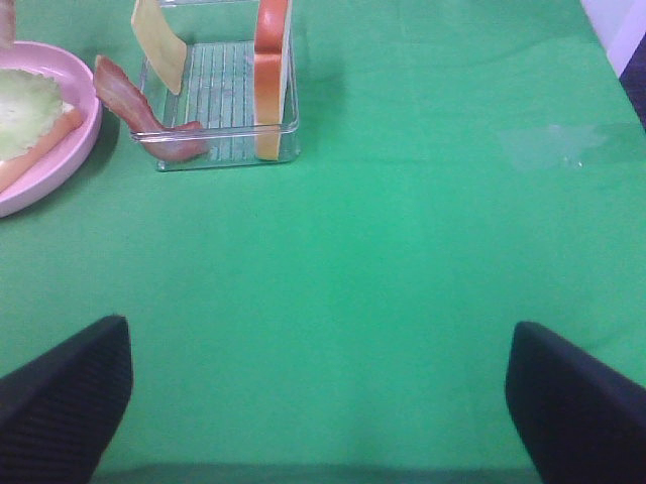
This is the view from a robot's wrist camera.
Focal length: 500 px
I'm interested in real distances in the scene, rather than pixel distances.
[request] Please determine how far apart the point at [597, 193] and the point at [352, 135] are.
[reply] Going straight from the point at [597, 193] to the point at [352, 135] covers 20.7 centimetres.
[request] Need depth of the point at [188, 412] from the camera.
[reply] The point at [188, 412] has a depth from the camera of 32.2 centimetres.
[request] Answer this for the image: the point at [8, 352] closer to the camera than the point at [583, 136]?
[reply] yes
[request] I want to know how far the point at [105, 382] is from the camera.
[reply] In camera coordinates, the point at [105, 382] has a depth of 10.5 centimetres.
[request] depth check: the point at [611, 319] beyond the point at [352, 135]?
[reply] no
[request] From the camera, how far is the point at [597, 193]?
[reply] The picture puts the point at [597, 193] at a depth of 41.4 centimetres.
